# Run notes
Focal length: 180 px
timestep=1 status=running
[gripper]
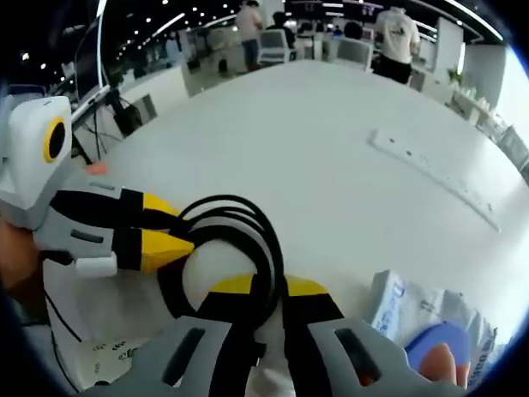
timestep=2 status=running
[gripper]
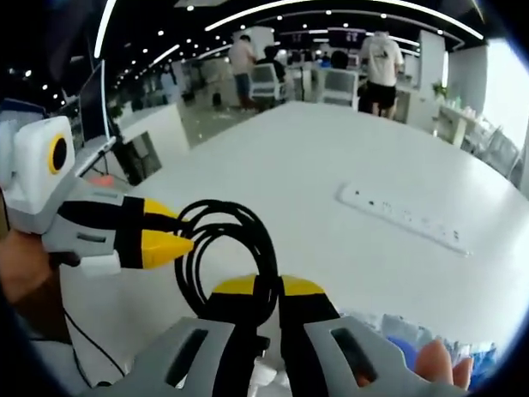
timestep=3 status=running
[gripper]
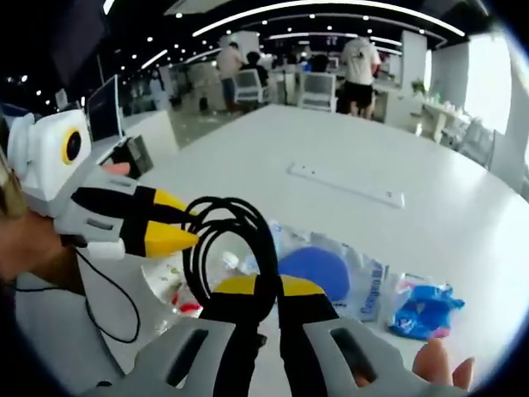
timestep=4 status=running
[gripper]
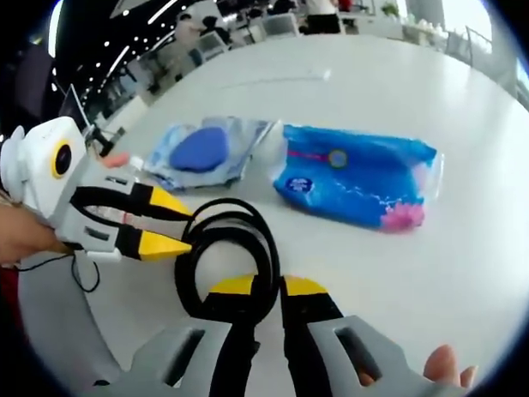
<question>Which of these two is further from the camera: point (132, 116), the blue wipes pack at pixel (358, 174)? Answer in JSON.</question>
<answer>{"value": "point (132, 116)"}</answer>
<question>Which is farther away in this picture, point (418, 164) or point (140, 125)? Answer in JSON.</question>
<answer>{"value": "point (140, 125)"}</answer>
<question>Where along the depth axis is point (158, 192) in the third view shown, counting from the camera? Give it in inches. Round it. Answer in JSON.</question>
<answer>{"value_in": 6}</answer>
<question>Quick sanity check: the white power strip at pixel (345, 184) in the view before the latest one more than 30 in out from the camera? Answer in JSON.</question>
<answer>{"value": false}</answer>
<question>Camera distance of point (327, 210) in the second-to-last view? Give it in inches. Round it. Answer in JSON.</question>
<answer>{"value_in": 14}</answer>
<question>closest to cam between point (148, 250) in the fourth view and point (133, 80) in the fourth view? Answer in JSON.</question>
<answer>{"value": "point (148, 250) in the fourth view"}</answer>
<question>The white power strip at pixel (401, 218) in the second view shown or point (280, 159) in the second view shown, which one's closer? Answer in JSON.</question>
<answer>{"value": "white power strip at pixel (401, 218) in the second view shown"}</answer>
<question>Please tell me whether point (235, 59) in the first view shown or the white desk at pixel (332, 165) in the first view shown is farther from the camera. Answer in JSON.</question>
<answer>{"value": "point (235, 59) in the first view shown"}</answer>
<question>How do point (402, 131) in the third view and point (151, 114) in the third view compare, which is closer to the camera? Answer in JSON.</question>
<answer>{"value": "point (402, 131) in the third view"}</answer>
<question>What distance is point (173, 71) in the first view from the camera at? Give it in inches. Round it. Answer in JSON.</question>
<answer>{"value_in": 50}</answer>
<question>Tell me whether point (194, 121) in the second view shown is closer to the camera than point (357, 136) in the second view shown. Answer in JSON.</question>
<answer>{"value": false}</answer>
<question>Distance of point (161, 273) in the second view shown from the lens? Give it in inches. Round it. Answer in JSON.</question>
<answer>{"value_in": 9}</answer>
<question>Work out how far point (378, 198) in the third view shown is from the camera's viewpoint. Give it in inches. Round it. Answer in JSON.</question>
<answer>{"value_in": 14}</answer>
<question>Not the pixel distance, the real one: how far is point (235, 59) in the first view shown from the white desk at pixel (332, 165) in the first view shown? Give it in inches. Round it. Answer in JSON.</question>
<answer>{"value_in": 146}</answer>
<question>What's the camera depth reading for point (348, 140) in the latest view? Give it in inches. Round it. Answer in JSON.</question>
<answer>{"value_in": 5}</answer>
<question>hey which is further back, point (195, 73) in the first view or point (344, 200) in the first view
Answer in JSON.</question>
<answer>{"value": "point (195, 73) in the first view"}</answer>
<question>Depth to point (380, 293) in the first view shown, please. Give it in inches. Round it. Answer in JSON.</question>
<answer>{"value_in": 3}</answer>
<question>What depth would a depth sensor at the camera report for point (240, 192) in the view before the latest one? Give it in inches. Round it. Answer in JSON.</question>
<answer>{"value_in": 16}</answer>
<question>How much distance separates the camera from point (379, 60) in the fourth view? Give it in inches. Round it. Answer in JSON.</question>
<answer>{"value_in": 11}</answer>
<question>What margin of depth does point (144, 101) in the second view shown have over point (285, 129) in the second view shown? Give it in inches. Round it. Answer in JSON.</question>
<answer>{"value_in": 100}</answer>
